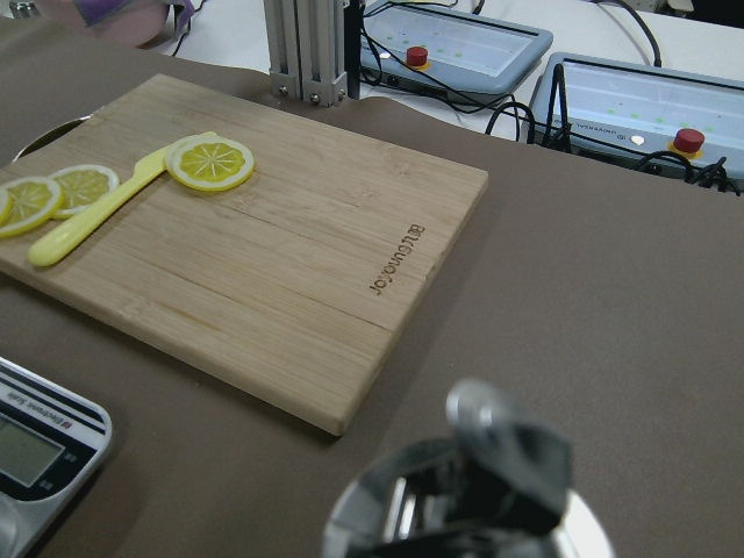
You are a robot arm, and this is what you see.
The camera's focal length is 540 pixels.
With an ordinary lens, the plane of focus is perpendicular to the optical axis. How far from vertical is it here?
48 deg
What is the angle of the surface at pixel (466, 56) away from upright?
87 deg
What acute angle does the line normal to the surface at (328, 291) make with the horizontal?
89 deg
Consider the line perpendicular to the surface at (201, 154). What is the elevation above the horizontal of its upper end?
83 deg
